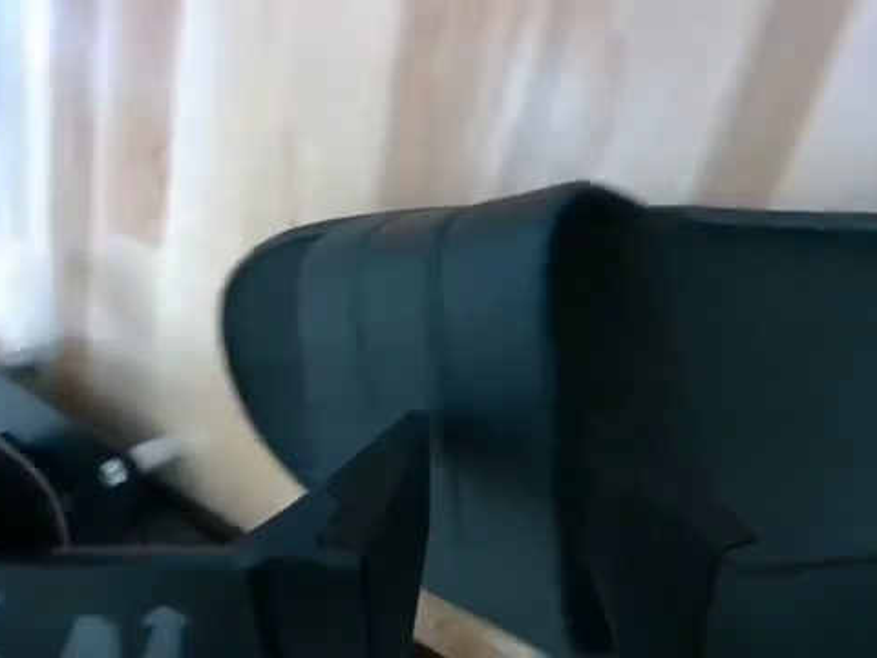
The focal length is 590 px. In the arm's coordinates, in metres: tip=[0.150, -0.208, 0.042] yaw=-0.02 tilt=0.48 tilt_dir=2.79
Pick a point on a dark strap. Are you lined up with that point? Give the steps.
Dark strap: at (592, 366)
Spot straight below the gripper: (503, 436)
Gap right in the image: about 0.005 m
Gap up in the image: about 0.003 m
Image right, in the arm's axes = (cos(yaw), sin(yaw)) = (cos(-0.02), sin(-0.02)) = (1.000, -0.020)
Image up, in the arm's axes = (-sin(yaw), cos(yaw)) = (0.020, 1.000)
Move = gap right * image right + gap up * image up = 0.005 * (1.000, -0.020) + 0.003 * (0.020, 1.000) = (0.005, 0.003) m
Goal = tip + move = (0.150, -0.208) + (0.005, 0.003) = (0.155, -0.205) m
Length of the move = sqrt(0.005^2 + 0.003^2) = 0.006 m
Lined up (within 0.02 m)? 0.006 < 0.02, so yes
